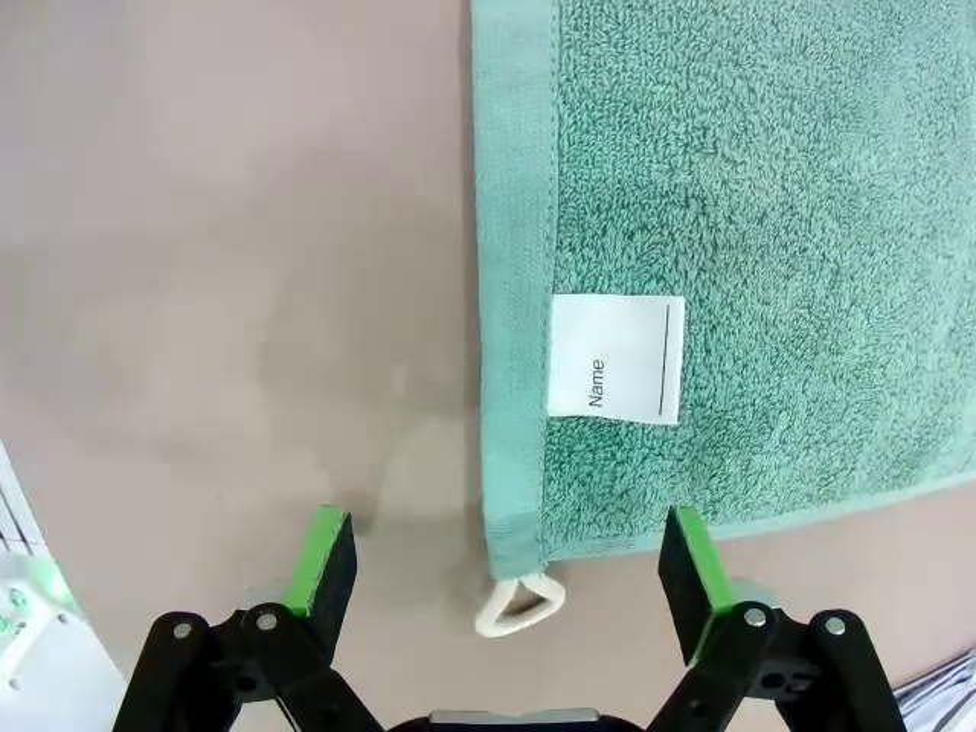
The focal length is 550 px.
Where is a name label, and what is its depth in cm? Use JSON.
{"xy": [613, 359], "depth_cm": 13.5}
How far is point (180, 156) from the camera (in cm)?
10.6
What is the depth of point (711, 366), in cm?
14.0
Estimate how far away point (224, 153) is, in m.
0.11
